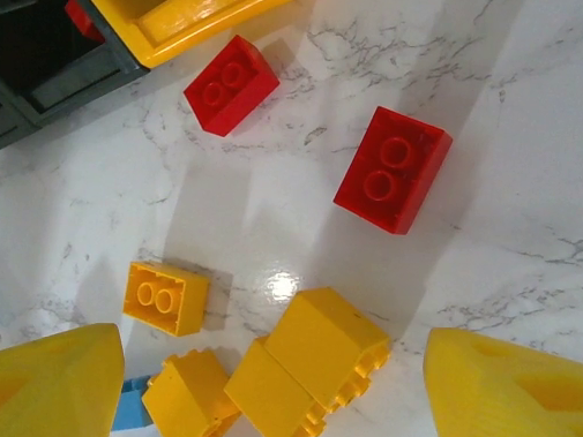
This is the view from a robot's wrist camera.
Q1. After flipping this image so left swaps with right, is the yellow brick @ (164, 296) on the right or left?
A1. right

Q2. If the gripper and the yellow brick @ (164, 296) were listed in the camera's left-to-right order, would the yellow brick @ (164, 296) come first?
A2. yes

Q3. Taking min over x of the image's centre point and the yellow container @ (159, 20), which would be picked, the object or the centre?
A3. the object

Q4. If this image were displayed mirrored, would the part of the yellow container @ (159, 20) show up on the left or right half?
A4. right

